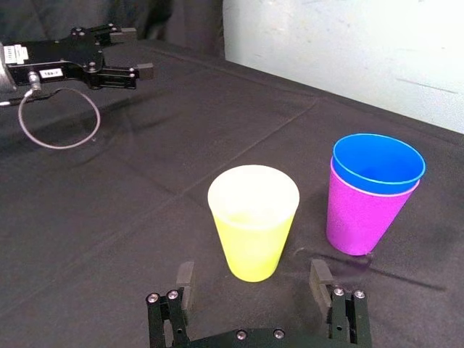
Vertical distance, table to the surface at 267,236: 7.3 centimetres
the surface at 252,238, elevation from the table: 7.3 centimetres
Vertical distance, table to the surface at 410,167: 8.3 centimetres
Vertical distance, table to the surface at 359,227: 4.4 centimetres
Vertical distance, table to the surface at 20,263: 0.0 centimetres
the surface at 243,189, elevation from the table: 6.6 centimetres
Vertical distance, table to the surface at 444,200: 0.0 centimetres
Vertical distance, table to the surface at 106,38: 12.3 centimetres
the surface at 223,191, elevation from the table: 7.3 centimetres
